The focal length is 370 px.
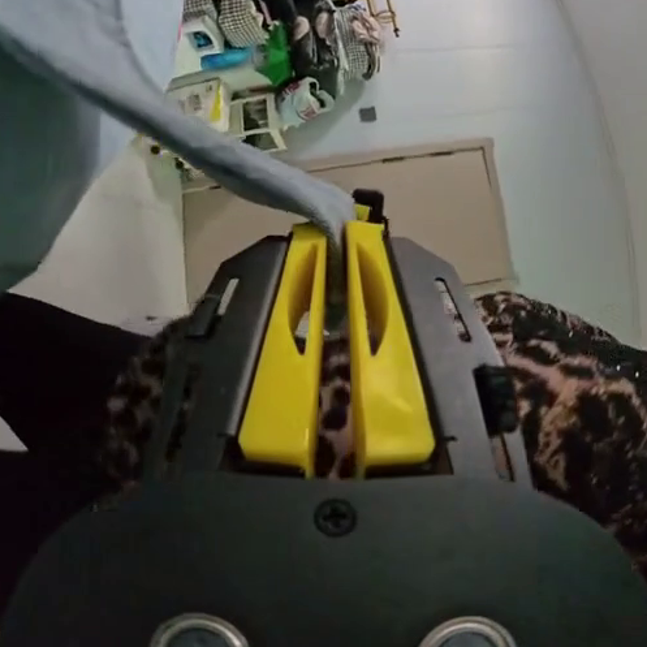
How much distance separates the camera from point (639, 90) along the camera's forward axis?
4.832 feet

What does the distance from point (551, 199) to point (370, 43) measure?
5.006ft

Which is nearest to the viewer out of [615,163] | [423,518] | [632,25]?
[423,518]

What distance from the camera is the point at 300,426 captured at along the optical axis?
0.07 m

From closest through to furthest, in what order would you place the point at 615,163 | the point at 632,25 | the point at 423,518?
the point at 423,518
the point at 632,25
the point at 615,163

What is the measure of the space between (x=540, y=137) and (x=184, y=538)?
270.5cm

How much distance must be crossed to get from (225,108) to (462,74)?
155.3 cm

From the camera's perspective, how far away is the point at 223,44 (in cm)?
135.0

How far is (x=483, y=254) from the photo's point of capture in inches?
82.99

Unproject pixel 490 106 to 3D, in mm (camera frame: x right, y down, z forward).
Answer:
(1100, -1359, 1950)

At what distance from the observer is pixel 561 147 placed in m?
1.97

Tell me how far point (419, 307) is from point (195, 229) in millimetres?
2262

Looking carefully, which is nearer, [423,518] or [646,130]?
[423,518]

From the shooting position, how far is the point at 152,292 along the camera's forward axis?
1.79 m

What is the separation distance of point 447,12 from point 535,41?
705 mm

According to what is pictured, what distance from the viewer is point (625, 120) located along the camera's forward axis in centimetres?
169.4

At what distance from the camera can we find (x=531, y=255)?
6.905 ft

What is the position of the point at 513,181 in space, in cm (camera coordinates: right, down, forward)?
(122.0, -85.1, 203.0)

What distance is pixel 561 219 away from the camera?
81.01 inches

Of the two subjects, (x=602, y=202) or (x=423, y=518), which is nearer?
(x=423, y=518)

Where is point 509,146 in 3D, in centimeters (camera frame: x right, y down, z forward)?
(121.4, -108.5, 199.2)

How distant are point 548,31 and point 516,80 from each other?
0.60m

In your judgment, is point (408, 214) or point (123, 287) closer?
point (123, 287)
